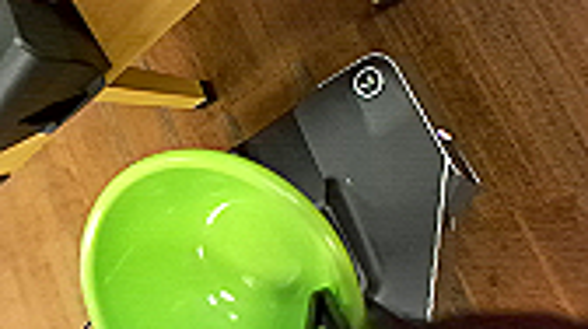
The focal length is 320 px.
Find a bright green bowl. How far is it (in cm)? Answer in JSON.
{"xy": [211, 250], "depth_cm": 16.9}
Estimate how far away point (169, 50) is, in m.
1.24
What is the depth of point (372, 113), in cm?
59.8
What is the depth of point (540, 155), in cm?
72.0
